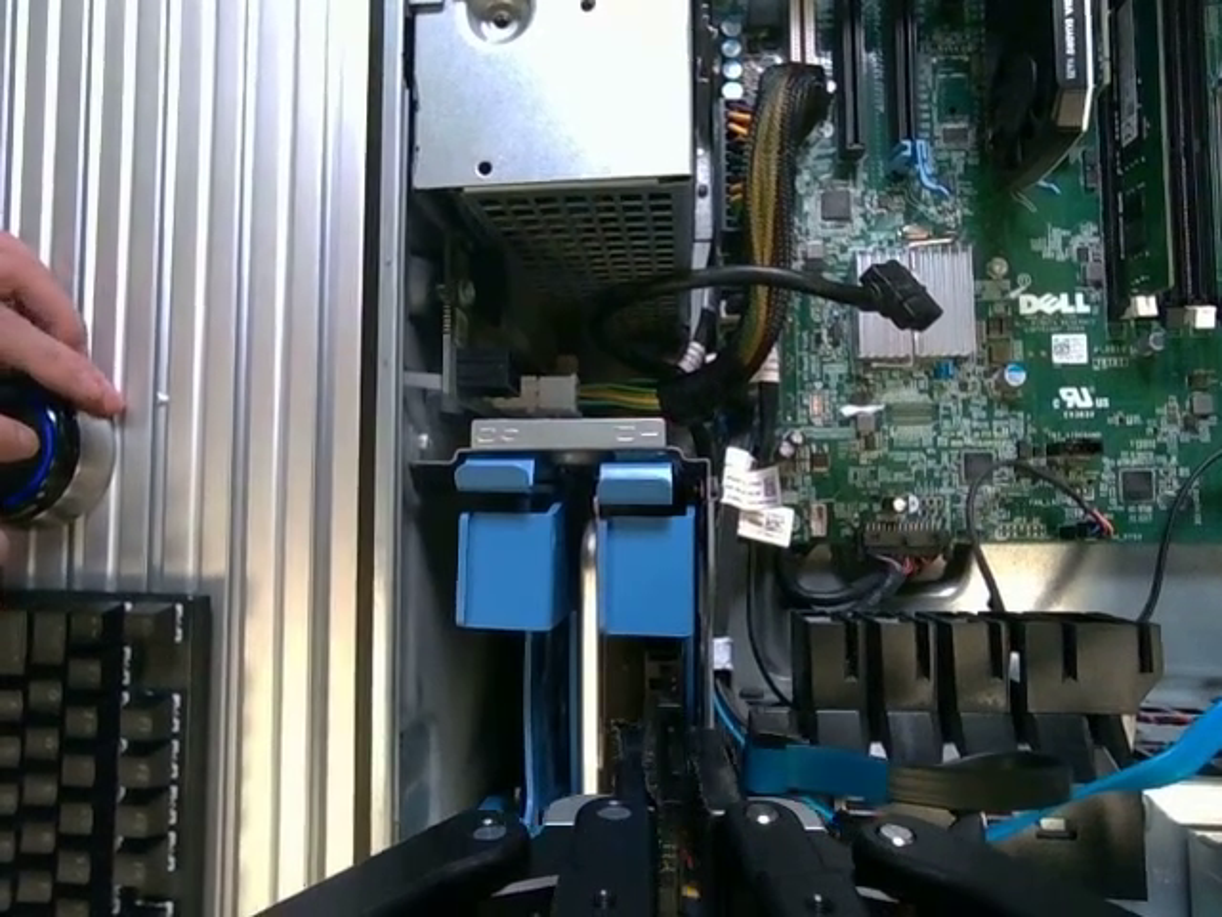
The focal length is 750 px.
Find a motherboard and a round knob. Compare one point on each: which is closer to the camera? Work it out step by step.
Motherboard: pixel (1075, 373), depth ≈ 29.1 cm
Round knob: pixel (58, 486), depth ≈ 32.8 cm
Compare the depths: 29.1 < 32.8
Answer: motherboard
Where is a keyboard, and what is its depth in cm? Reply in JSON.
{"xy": [104, 673], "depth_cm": 31.0}
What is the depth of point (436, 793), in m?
0.192
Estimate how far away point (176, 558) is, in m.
0.348
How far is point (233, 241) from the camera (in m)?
0.357
